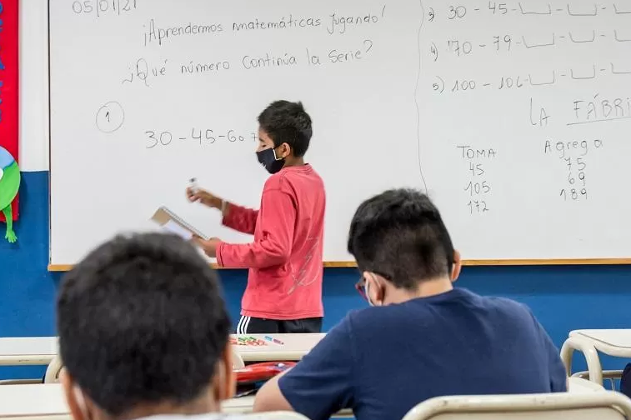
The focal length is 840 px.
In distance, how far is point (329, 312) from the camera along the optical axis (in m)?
3.62

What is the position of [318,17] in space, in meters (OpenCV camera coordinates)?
(0.01, -0.82, 3.57)

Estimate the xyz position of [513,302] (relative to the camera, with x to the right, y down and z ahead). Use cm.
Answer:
(37, 17, 158)

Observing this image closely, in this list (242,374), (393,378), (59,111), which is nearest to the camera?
(393,378)

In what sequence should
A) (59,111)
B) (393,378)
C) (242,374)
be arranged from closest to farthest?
1. (393,378)
2. (242,374)
3. (59,111)

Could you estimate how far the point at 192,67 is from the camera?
3514 millimetres

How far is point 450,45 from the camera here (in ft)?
11.9

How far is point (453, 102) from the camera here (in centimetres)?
364

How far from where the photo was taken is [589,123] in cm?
370

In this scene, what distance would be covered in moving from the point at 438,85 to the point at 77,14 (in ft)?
5.08

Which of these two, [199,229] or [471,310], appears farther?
[199,229]

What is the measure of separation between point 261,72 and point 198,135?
0.38 metres

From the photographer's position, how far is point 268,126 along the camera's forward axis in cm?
309

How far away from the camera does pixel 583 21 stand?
369 centimetres

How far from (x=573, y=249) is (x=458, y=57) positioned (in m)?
0.99

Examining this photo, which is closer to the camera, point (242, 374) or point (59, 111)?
point (242, 374)

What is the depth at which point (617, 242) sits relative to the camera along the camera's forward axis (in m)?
3.73

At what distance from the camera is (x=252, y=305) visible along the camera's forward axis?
3087mm

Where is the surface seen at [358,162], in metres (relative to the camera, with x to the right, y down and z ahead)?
(0.19, -0.20, 3.61)

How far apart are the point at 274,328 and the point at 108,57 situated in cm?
133

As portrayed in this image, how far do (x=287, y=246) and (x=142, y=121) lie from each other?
3.21ft

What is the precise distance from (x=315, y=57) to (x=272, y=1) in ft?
0.97

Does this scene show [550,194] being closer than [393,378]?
No
